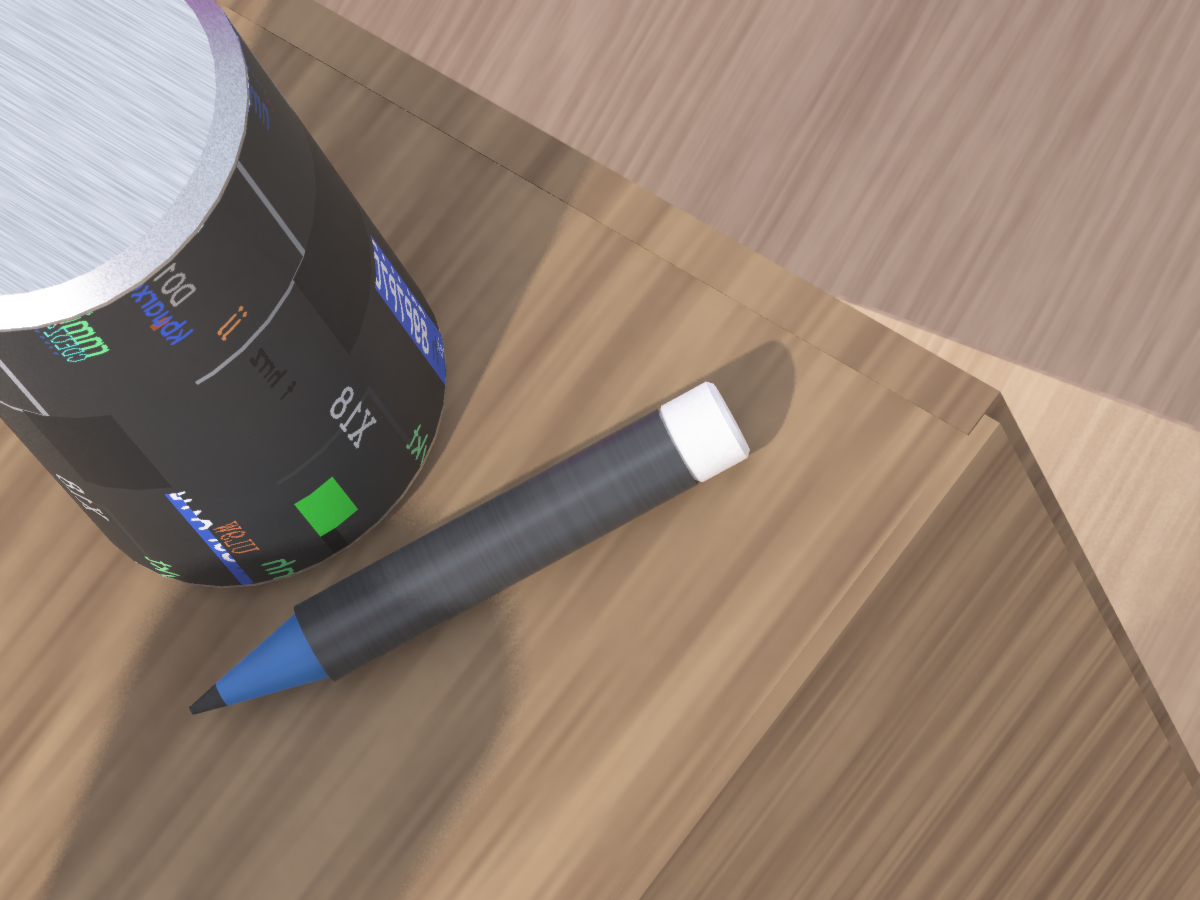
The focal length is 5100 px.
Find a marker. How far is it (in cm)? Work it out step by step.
Position in the image: (491, 547)
Endpoints: (191, 710), (732, 416)
Apparent size = sqrt((732 - 191)**2 + (710 - 416)**2) = 616 px
Actual size ~ 11.1 cm
Depth = focal length * actual size / apparent size = 5100 * 11.1 / 616 = 91.9 cm
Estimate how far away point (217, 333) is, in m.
0.86
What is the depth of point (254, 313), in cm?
86.9
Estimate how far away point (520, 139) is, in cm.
96.3
